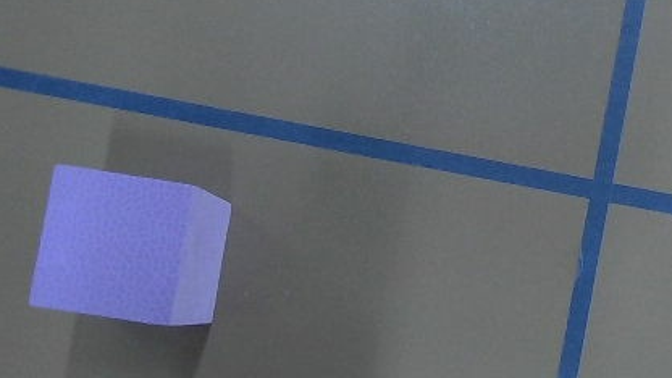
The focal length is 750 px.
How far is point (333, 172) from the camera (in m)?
0.379
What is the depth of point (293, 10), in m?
0.384
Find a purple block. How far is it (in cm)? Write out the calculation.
Pixel: (131, 244)
Endpoints: (43, 234), (220, 262)
Span in the image = sqrt((220 - 43)^2 + (262 - 234)^2) = 179 px
Physical span: about 7.8 cm
Distance = focal length * physical span / span in the image = 750 * 7.8 / 179 = 32.7 cm
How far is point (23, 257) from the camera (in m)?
0.374
